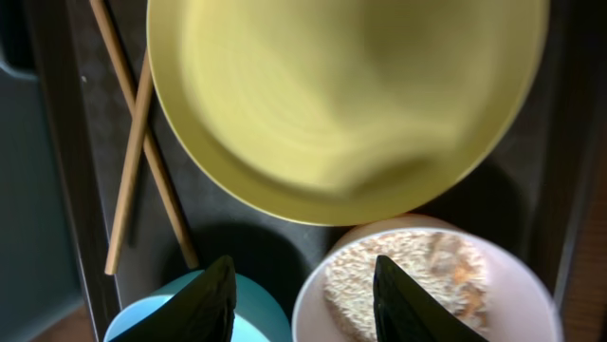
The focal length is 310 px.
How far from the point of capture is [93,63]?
19.0cm

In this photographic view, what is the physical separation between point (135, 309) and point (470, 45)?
9.00 inches

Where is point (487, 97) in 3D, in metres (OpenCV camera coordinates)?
(0.096, -0.037, 0.158)

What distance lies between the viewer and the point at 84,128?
20.1 centimetres

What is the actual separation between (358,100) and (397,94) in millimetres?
21

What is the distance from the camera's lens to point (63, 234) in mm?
205

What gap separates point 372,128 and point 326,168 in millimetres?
34

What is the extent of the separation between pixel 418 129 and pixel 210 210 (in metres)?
0.137

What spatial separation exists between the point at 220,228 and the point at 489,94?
175 millimetres

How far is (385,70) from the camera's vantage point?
0.163m

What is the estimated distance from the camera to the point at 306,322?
16.8cm

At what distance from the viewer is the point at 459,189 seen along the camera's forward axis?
172mm

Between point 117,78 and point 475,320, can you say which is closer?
point 475,320

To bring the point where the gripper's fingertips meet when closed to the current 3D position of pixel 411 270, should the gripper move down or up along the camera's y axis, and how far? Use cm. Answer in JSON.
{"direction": "down", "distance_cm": 2.3}

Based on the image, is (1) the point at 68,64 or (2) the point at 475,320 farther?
(1) the point at 68,64

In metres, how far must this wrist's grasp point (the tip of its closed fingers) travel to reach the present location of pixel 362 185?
0.094

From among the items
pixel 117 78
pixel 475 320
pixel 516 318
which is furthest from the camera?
pixel 117 78

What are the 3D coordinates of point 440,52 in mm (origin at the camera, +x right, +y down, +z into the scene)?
(72, -60, 157)

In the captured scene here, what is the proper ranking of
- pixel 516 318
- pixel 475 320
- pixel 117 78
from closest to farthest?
pixel 516 318 < pixel 475 320 < pixel 117 78

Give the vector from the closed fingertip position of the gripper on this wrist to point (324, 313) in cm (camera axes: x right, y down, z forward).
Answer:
(1.5, 5.3, 9.2)

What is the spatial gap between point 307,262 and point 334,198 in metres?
0.049

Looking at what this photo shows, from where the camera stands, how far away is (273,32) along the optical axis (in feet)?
0.547

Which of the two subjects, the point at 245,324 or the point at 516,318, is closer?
the point at 516,318

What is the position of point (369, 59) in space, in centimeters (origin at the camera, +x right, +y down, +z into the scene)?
(3.6, -5.8, 16.3)

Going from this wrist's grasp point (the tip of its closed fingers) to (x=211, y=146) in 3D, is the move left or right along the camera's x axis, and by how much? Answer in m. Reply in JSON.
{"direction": "left", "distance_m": 0.051}

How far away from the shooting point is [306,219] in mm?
170

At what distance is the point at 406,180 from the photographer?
171 mm
